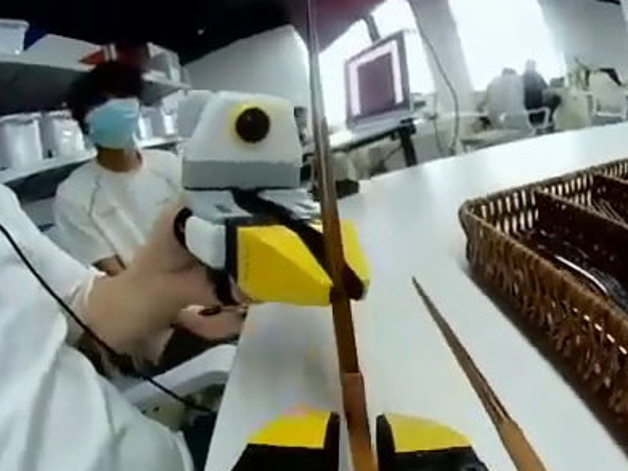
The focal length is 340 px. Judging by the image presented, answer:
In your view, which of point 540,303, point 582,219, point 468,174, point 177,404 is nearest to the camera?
point 540,303

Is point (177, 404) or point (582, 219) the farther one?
point (177, 404)

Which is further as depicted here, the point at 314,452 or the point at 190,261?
the point at 190,261

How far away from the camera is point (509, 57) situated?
3.399 m

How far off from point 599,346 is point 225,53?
4505 millimetres

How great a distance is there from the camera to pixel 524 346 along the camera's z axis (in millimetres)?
160

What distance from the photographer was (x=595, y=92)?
247.8 centimetres

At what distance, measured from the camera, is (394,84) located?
2.696 ft

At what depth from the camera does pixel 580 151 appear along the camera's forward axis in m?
0.497

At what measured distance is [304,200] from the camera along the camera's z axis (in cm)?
21.0

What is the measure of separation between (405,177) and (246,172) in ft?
1.714

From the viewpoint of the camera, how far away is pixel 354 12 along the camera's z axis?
74.9cm

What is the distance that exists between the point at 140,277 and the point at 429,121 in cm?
278.1

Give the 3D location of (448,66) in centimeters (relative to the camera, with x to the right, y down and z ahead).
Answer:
(158.2, -212.7, 359.6)

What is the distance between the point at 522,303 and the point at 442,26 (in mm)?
4497

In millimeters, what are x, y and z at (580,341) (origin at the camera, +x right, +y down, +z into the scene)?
(126, 48, 119)

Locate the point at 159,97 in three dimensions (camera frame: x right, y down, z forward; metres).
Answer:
(-1.520, -1.360, 2.887)

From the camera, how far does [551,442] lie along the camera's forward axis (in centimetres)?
9.8

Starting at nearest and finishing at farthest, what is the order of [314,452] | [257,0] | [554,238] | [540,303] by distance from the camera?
[314,452] → [540,303] → [554,238] → [257,0]

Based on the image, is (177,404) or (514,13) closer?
(177,404)

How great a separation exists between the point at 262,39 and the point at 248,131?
4.240m

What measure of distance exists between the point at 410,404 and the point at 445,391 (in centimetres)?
2.0

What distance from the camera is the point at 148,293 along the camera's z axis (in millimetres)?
263
